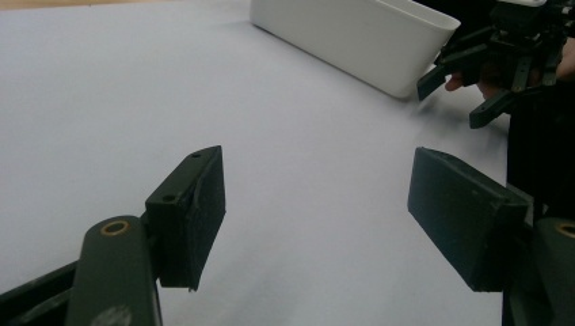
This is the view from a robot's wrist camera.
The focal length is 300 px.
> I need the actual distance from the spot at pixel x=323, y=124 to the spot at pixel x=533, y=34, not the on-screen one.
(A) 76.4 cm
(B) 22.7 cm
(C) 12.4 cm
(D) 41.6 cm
B
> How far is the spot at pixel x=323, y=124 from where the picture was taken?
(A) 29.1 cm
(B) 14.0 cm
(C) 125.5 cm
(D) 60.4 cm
A
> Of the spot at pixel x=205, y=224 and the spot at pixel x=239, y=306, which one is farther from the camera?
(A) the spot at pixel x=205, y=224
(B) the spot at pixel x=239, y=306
B
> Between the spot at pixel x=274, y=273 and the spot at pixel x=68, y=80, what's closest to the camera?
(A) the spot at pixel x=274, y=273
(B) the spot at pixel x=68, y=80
A
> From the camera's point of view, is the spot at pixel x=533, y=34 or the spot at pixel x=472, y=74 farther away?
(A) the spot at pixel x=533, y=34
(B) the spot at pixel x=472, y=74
B
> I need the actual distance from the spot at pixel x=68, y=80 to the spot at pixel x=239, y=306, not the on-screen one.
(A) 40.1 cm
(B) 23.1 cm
B
